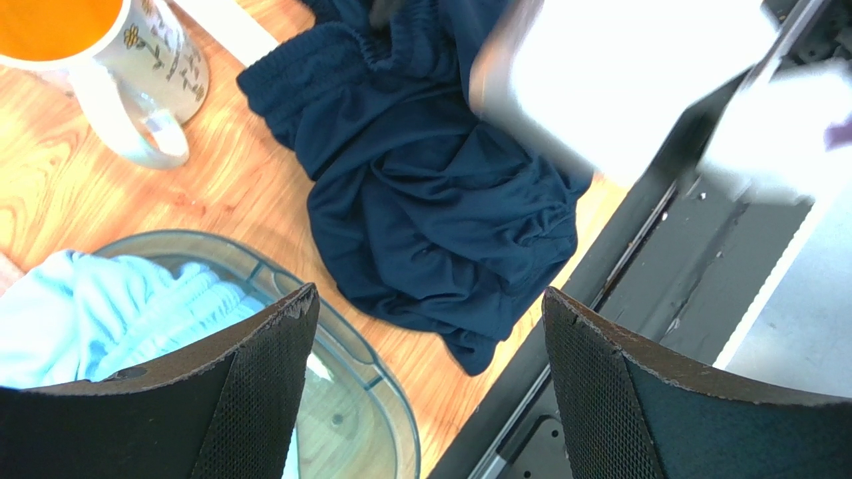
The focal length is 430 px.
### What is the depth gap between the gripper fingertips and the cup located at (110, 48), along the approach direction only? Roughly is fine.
Along the tool axis, the cup located at (110, 48) sits beyond the tool tip by 5 in.

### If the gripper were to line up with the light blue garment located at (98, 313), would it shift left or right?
To bring the tool in line with the light blue garment, nudge it left.

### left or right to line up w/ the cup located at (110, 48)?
Compared with the jaws, the cup located at (110, 48) is off to the left.

